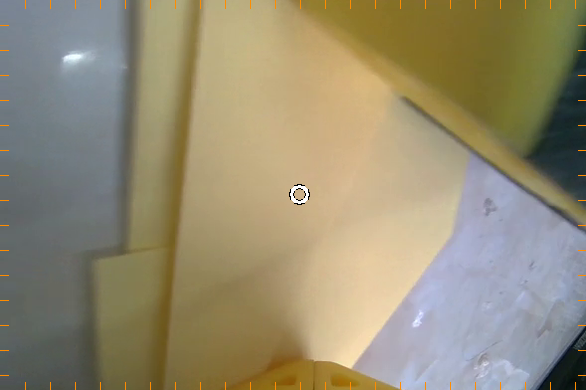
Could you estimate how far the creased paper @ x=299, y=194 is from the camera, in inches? 3.1 inches
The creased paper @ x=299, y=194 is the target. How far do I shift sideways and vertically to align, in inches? 0.1 inches to the left, then 1.8 inches up
